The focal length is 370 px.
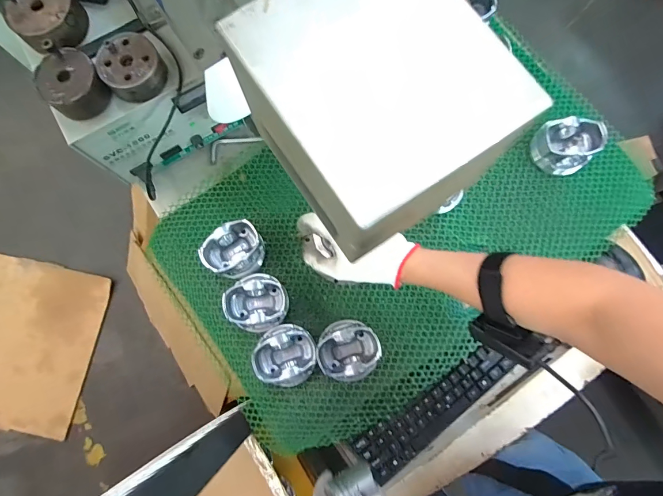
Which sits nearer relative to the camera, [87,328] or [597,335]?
[597,335]

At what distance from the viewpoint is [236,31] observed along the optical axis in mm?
167

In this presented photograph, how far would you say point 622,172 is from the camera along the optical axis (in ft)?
1.902

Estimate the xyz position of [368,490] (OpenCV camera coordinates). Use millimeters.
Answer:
(41, 267, 396)

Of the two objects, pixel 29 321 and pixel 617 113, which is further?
pixel 617 113

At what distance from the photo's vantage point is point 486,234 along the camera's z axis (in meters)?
0.556

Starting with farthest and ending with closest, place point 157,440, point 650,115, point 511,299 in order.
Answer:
point 650,115
point 157,440
point 511,299

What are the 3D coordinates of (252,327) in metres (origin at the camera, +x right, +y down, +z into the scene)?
(-0.109, 0.110, 0.507)

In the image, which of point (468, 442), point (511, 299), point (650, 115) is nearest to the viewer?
point (511, 299)

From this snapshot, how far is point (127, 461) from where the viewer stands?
3.943 feet

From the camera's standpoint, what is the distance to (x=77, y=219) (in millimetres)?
1390

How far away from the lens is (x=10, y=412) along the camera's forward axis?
1191 millimetres

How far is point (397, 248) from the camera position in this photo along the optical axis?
0.464 metres

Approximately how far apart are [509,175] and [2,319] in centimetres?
168.8

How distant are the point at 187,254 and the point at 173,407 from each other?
972mm

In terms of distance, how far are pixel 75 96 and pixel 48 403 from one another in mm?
1273

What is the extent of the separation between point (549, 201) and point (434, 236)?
184 millimetres

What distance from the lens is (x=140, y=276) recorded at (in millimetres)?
1276

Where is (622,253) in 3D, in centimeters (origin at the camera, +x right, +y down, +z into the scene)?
(44.4, 1.0, 57.8)

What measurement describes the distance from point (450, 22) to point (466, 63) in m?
0.020

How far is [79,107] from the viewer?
1.473ft

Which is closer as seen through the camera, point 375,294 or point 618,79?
point 375,294

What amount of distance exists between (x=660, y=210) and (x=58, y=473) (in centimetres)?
177.9
